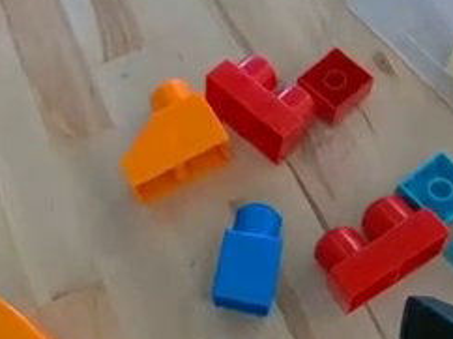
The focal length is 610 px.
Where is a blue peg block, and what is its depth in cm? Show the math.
Pixel: (246, 259)
Edge pixels: (239, 312), (260, 203)
Span in the image = √((260 − 239)² + (312 − 203)²) = 111 px
Actual span ≈ 6.2 cm
Distance from the camera = focal length × actual span / span in the image = 610 × 6.2 / 111 = 34.1 cm
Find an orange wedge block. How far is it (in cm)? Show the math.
Pixel: (176, 141)
Edge pixels: (120, 164), (215, 110)
Span in the image = √((215 − 120)² + (164 − 110)²) = 109 px
Actual span ≈ 6.4 cm
Distance from the camera = focal length × actual span / span in the image = 610 × 6.4 / 109 = 35.8 cm
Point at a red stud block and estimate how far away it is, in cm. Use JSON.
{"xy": [257, 100], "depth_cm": 35.6}
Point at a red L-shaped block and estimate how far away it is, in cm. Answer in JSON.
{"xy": [384, 250], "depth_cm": 31.6}
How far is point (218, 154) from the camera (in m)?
0.37
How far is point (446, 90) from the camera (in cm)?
36.6
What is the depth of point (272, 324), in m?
0.34
